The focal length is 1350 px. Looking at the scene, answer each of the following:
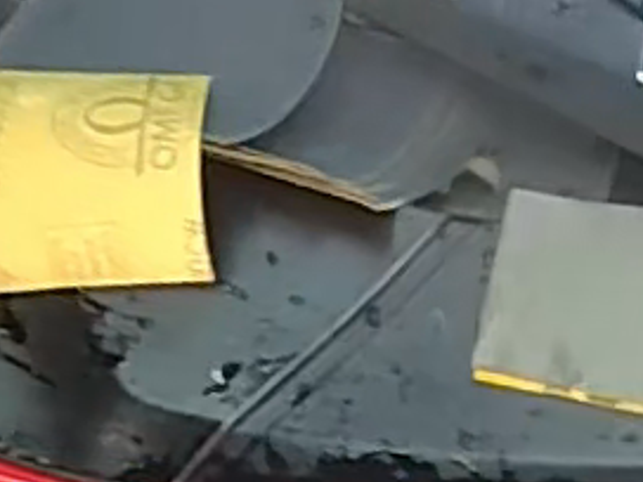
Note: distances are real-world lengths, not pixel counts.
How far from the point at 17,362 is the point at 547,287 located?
0.191 meters

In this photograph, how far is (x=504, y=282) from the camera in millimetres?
474

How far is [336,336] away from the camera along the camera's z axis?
1.553 feet

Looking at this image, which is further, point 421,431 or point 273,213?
point 273,213

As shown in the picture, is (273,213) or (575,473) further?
(273,213)

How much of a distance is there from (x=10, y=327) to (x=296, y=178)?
0.391ft

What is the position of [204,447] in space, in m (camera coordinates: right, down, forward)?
(-0.040, 0.070, 0.458)

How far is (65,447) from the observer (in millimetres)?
467

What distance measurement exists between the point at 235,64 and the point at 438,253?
126 mm

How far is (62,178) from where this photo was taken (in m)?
0.478

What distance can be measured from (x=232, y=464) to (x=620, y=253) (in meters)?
0.151

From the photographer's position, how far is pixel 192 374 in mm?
469

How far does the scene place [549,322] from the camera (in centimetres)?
46.7

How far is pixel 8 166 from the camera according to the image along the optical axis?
482mm

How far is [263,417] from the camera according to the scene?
1.511 feet

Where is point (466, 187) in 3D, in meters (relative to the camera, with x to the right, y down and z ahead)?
(0.056, -0.021, 0.529)

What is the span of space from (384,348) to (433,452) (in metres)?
0.041

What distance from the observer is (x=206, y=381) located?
1.534ft

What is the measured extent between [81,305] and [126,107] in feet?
0.245

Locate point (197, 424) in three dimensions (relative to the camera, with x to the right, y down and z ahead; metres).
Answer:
(-0.043, 0.063, 0.462)
